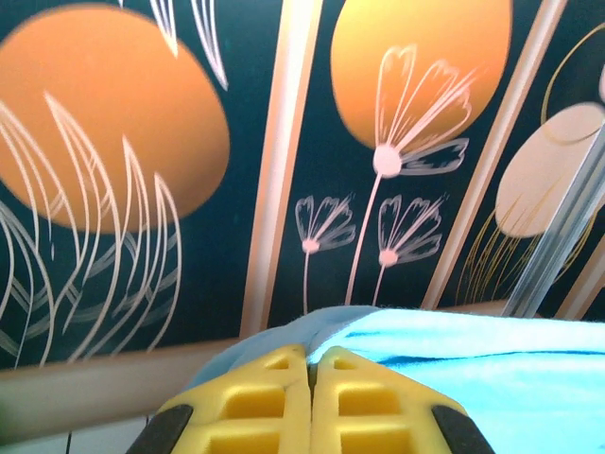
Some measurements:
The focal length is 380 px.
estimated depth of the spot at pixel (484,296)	775 mm
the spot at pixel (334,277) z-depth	589 mm
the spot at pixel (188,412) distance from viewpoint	62 mm
